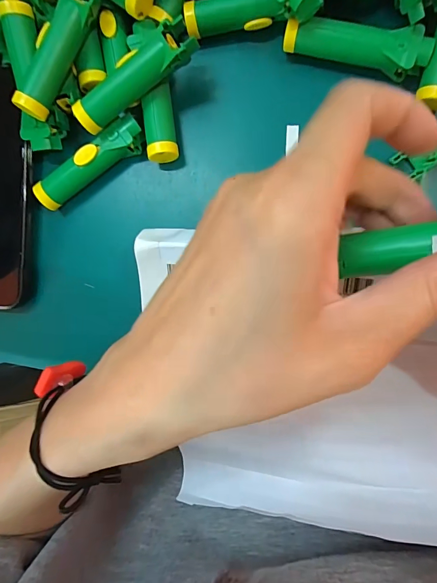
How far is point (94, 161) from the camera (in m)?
0.227
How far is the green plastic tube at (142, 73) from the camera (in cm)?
21.2
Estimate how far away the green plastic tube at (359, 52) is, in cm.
20.9
